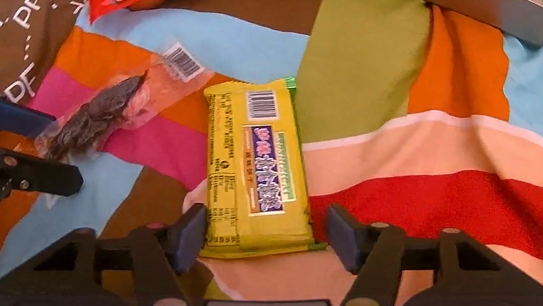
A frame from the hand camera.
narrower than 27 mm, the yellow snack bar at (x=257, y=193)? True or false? False.
